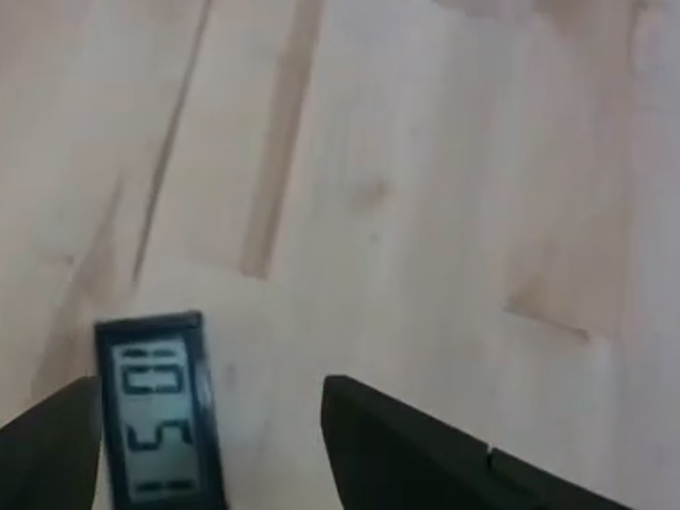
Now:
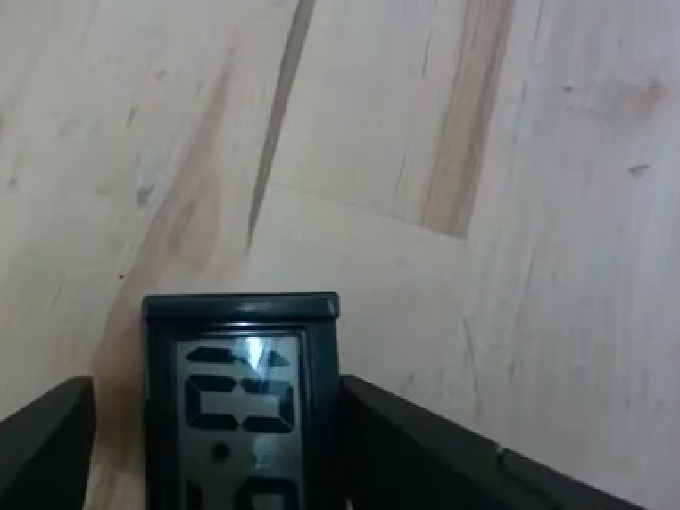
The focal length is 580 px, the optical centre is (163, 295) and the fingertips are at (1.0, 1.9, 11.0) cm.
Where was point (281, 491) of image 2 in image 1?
[179, 425]
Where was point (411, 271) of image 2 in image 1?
[235, 300]
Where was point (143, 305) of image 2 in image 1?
[91, 326]
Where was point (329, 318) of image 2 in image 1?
[197, 326]
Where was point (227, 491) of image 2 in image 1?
[150, 429]
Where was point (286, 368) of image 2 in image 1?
[177, 356]
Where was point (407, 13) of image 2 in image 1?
[232, 139]
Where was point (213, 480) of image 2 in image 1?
[141, 423]
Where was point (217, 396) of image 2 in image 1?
[139, 375]
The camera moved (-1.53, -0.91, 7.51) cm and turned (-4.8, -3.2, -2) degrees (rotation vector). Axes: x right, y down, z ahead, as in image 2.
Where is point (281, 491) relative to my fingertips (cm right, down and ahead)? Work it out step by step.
Match in image 1: (179, 425)
Lens distortion: small
Without the rotation = (179, 425) rotated by (4.8, 3.2, 2) degrees = (207, 376)
Disparity in y = 376 − 491 = -115 px
Pixels from centre = 376 − 295 = 81 px
Depth = (focal length × move down − pixels from centre × move ahead) ÷ disparity = (580 × (-0.91) − 81 × 7.51) ÷ (-115) = (-527.8 − 608.31) ÷ (-115) = -1136.11 ÷ (-115) = 9.9 cm
Right of the camera = (x − centre x) × depth ÷ focal length = (281 − 163) × 9.9 ÷ 580 = 2.0 cm
Down from the camera = (y − centre y) × depth ÷ focal length = (491 − 295) × 9.9 ÷ 580 = 3.3 cm
From the fingertips = (right, down, depth) − fingertips = (2.0, 3.3, 9.9) − (1.0, 1.9, 11.0) = (1.0, 1.4, -1.1) cm
Between the fingers? maybe
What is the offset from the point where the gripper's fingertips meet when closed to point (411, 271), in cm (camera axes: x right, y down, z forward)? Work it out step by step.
Match in image 1: (235, 300)
Lens distortion: small
Without the rotation = (235, 300) rotated by (4.8, 3.2, 2) degrees = (269, 254)
Disparity in x = 269 − 411 = -142 px
Pixels from centre = 269 − 163 = 106 px
Depth = (focal length × move right − pixels from centre × move ahead) ÷ disparity = (580 × (-1.53) − 106 × 7.51) ÷ (-142) = (-887.4 − 796.06) ÷ (-142) = -1683.46 ÷ (-142) = 11.9 cm
Right of the camera = (x − centre x) × depth ÷ focal length = (411 − 163) × 11.9 ÷ 580 = 5.1 cm
Down from the camera = (y − centre y) × depth ÷ focal length = (271 − 295) × 11.9 ÷ 580 = -0.5 cm
From the fingertips = (right, down, depth) − fingertips = (5.1, -0.5, 11.9) − (1.0, 1.9, 11.0) = (4.1, -2.4, 0.9) cm
Between the fingers? no
